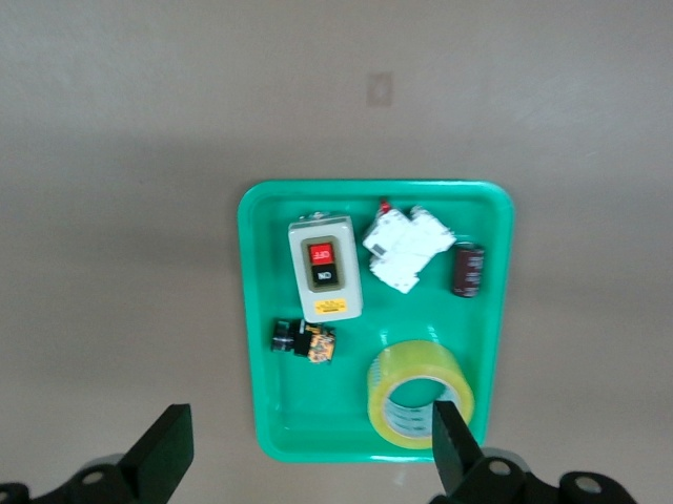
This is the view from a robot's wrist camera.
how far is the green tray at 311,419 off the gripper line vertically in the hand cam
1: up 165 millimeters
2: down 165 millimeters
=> 2
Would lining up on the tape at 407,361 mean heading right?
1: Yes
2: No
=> 1
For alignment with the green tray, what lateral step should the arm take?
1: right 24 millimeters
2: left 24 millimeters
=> 2
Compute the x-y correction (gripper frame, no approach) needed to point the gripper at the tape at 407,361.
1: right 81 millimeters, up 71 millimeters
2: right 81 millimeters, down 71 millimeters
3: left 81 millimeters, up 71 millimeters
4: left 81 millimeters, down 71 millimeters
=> 2
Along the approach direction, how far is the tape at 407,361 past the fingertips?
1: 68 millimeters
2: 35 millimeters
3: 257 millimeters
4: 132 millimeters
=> 3
